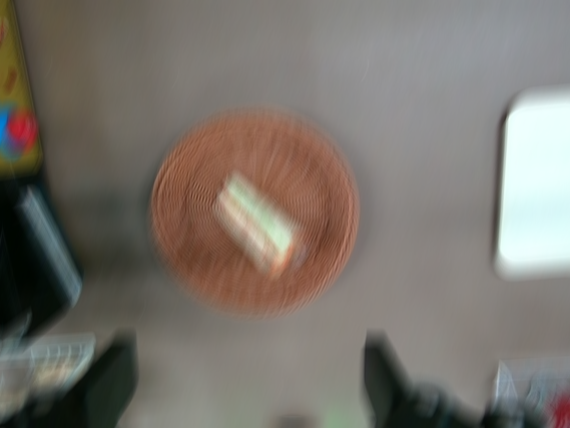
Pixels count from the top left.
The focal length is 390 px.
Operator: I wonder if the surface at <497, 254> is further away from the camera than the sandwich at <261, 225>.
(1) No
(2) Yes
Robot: 2
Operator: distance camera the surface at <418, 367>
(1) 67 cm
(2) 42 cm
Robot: 1
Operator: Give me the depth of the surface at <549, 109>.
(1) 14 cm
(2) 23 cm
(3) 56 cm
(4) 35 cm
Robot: 3
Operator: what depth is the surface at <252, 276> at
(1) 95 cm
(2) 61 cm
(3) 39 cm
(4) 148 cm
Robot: 2
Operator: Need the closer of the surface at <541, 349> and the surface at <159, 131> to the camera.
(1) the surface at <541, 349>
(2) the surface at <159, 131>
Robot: 2
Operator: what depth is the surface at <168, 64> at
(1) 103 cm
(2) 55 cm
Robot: 2
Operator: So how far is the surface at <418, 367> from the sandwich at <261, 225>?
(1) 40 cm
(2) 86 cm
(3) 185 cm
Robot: 1
